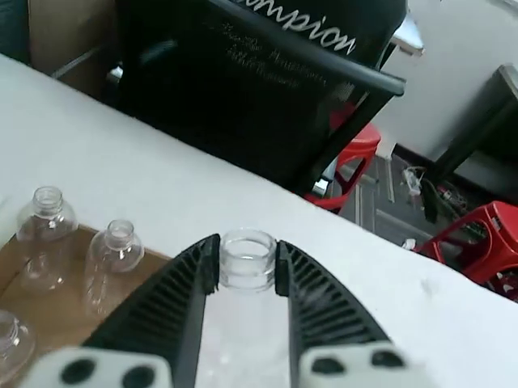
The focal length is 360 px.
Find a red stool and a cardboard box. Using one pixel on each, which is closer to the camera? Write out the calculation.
Red stool: at (486, 258), depth ~ 138.9 cm
Cardboard box: at (60, 321), depth ~ 31.3 cm
Comparison: 31.3 < 138.9
Answer: cardboard box
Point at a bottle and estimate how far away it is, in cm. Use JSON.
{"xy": [47, 222], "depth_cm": 25.9}
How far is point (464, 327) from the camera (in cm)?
48.9
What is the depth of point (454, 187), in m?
2.11
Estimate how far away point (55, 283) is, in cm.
32.8
